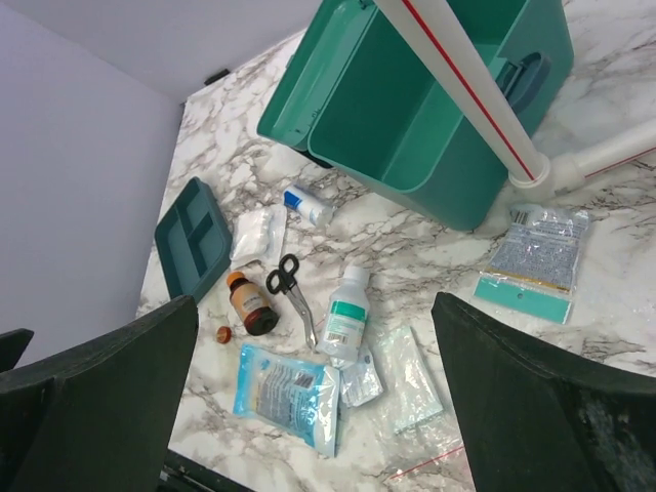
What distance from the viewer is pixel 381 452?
40.2 cm

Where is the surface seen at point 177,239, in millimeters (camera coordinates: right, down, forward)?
(-296, -17, 776)

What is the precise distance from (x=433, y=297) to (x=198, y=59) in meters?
0.713

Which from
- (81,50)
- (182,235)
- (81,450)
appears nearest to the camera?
(81,450)

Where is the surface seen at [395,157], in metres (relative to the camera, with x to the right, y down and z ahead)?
(0.079, -0.111, 0.491)

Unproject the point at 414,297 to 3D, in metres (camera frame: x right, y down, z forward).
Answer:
(0.088, 0.052, 0.425)

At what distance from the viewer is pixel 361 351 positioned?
439 mm

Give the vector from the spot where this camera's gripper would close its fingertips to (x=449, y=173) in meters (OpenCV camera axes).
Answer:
(0.100, -0.079, 0.169)

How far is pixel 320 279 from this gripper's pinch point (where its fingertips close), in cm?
36.8

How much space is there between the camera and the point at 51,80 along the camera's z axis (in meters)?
0.773

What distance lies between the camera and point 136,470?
100 mm

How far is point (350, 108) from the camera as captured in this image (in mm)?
424

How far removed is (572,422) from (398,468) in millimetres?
376

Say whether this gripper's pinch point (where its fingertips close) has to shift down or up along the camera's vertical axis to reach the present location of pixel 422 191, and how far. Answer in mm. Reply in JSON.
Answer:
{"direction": "up", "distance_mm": 64}

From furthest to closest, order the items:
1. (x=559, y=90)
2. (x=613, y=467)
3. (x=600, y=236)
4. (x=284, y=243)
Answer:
(x=284, y=243) > (x=559, y=90) > (x=600, y=236) > (x=613, y=467)

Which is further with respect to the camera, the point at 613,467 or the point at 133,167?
the point at 133,167

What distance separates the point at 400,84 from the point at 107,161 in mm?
672

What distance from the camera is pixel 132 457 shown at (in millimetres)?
98

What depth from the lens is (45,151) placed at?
75.6 cm

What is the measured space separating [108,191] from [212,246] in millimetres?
324

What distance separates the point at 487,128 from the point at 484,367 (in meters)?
0.209

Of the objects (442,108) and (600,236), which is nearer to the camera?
(600,236)

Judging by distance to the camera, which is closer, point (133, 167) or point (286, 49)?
point (286, 49)

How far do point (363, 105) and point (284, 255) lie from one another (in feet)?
0.768

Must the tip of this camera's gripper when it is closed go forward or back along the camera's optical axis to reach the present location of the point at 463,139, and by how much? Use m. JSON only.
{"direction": "forward", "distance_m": 0.163}

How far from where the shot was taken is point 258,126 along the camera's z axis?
1.771 ft

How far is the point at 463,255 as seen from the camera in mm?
403
